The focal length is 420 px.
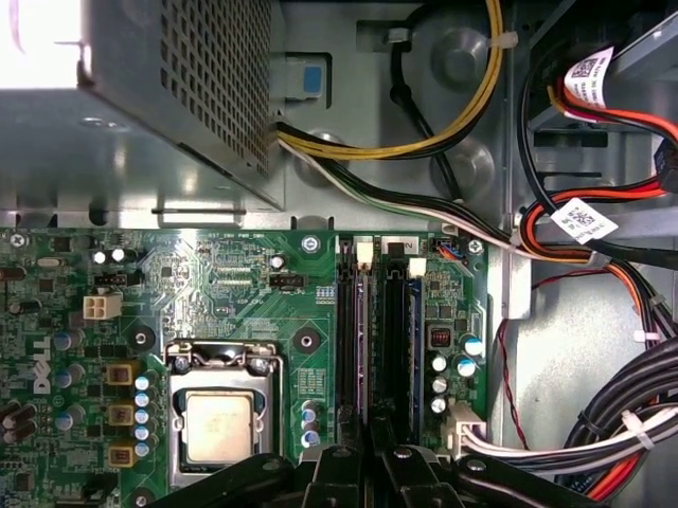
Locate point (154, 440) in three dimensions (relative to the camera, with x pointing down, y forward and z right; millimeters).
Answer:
(81, 186, -82)

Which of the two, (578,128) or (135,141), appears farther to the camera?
(578,128)

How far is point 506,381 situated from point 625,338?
0.064 m

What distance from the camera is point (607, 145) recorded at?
18.8cm

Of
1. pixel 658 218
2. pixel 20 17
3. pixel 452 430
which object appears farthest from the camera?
pixel 452 430

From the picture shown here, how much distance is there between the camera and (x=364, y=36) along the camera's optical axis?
0.195 m

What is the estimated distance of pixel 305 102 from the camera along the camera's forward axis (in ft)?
0.645

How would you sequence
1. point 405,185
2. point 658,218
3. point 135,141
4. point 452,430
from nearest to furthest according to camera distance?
point 135,141, point 658,218, point 452,430, point 405,185

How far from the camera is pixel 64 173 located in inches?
3.97

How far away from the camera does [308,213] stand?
19.5 centimetres

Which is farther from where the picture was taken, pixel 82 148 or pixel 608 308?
pixel 608 308

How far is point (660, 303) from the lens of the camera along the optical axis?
149 mm

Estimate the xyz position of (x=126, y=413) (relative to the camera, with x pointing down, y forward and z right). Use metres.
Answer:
(0.068, 0.183, -0.093)

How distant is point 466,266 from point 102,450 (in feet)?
0.606

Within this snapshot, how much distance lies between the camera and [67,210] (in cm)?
19.2

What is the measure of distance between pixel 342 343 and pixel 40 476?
0.504ft

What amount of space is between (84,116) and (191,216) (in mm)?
140

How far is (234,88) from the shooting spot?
0.108m

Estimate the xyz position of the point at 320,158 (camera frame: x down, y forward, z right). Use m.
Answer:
(-0.042, 0.175, -0.007)

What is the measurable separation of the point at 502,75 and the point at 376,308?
121 millimetres

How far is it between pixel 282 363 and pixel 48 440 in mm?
114

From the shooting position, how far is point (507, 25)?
0.615 ft

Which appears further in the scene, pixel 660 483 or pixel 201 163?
pixel 660 483
